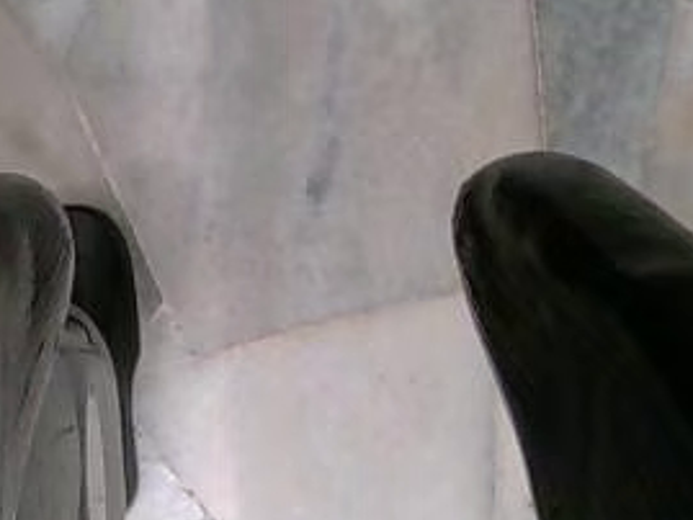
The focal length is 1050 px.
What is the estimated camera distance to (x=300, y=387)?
2.132 ft

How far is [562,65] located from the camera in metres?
0.665

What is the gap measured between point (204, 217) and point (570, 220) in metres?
0.558

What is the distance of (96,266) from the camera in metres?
0.592

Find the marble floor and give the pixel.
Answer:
(372, 32)

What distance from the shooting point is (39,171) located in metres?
0.612

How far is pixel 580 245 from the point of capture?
81mm

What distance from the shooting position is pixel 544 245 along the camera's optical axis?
0.083m

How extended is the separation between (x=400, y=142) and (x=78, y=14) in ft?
0.699

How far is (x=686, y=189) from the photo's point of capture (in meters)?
0.685

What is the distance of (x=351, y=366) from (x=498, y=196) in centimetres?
56.1

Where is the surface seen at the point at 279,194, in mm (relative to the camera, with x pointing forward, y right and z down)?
(639, -43, -41)

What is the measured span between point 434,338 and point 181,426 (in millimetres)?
166

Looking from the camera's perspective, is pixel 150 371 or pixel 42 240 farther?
pixel 150 371

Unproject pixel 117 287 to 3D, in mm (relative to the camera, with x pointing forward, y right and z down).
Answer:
(601, -137, 16)

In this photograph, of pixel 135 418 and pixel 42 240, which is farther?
pixel 135 418

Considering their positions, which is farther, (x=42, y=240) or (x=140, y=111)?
(x=140, y=111)

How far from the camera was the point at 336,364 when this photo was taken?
0.653 metres
